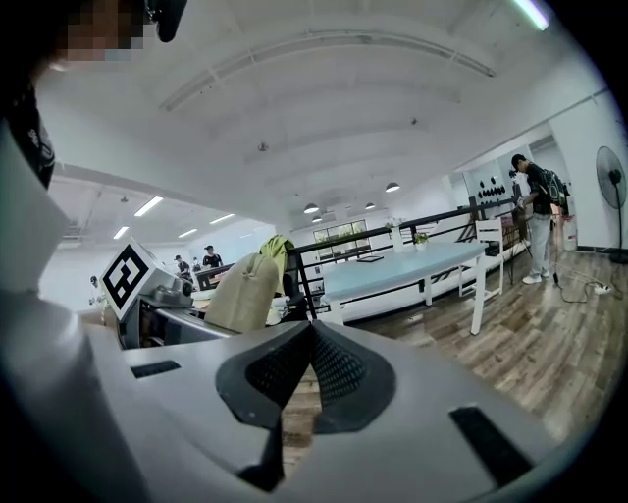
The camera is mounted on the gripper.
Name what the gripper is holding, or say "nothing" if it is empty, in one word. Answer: Nothing
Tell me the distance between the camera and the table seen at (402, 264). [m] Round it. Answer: Around 0.9 metres
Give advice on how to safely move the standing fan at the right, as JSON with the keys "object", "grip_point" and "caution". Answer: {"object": "standing fan", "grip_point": "the upright pole", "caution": "Switch it off and unplug it first, and keep clear of the blades."}
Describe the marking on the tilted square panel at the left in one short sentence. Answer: It has a blocky black-and-white pattern like a fiducial marker, with a white border.
